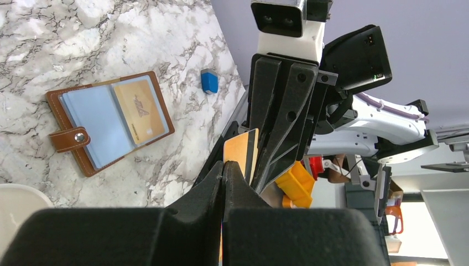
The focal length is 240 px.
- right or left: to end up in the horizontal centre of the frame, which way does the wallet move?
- Right
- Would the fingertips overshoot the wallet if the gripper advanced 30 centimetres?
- Yes
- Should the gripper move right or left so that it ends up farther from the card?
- Right
